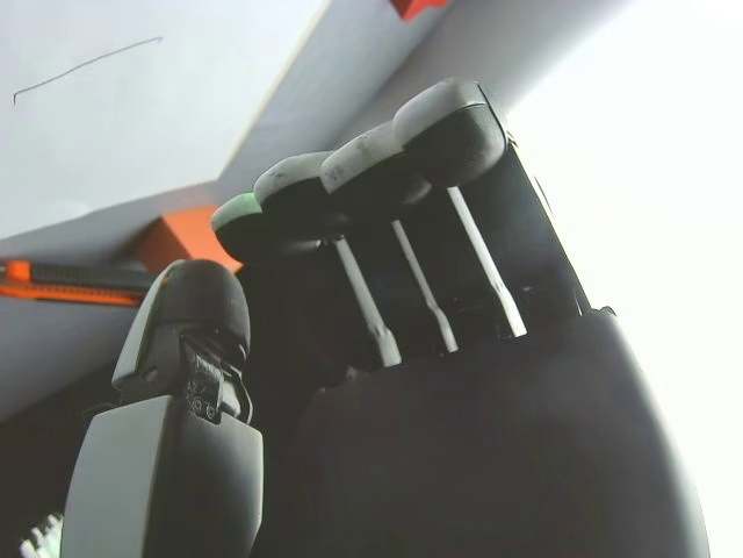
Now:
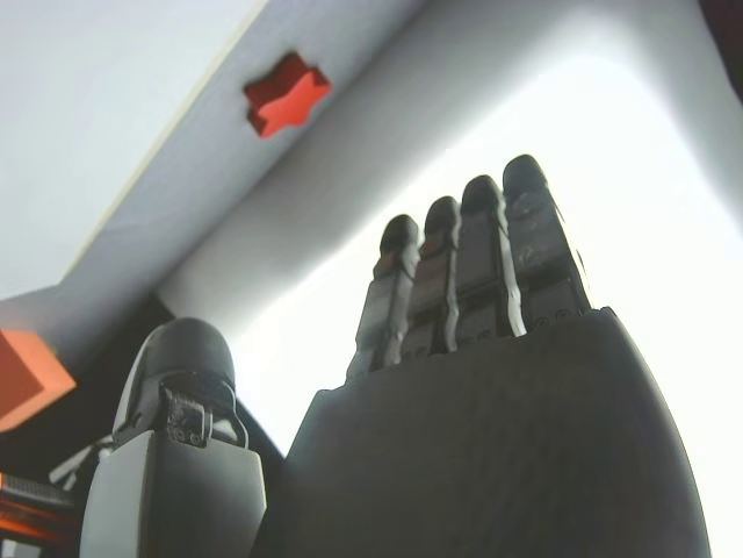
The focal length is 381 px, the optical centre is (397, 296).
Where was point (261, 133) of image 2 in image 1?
[404, 15]
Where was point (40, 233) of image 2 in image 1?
[209, 119]
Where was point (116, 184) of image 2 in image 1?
[273, 69]
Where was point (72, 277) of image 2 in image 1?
[226, 175]
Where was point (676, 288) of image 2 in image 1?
out of view
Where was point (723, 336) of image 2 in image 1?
out of view
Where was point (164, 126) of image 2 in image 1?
out of view
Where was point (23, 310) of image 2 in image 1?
[188, 205]
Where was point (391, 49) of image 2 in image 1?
out of view
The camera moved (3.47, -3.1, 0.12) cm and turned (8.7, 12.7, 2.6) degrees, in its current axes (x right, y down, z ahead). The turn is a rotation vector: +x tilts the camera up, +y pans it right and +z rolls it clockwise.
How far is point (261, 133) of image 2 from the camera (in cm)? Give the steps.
Same point in image 1: (404, 15)
Lens distortion: small
Corrected for the turn = (404, 15) rotated by (-8.7, -12.7, -2.6) degrees = (311, 93)
Shift in x = 311 − 261 = 50 px
Pixels from centre = 311 − 397 = -86 px
Depth = (focal length × move right − pixels from centre × move ahead) ÷ shift = (381 × 3.47 − (-86) × 0.12) ÷ 50 = (1322.07 − (-10.32)) ÷ 50 = 1332.39 ÷ 50 = 26.6 cm
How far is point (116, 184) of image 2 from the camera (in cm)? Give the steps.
Same point in image 1: (273, 69)
Lens distortion: small
Corrected for the turn = (273, 69) rotated by (-8.7, -12.7, -2.6) degrees = (175, 131)
Shift in x = 175 − 116 = 59 px
Pixels from centre = 175 − 397 = -222 px
Depth = (focal length × move right − pixels from centre × move ahead) ÷ shift = (381 × 3.47 − (-222) × 0.12) ÷ 59 = (1322.07 − (-26.64)) ÷ 59 = 1348.71 ÷ 59 = 22.9 cm
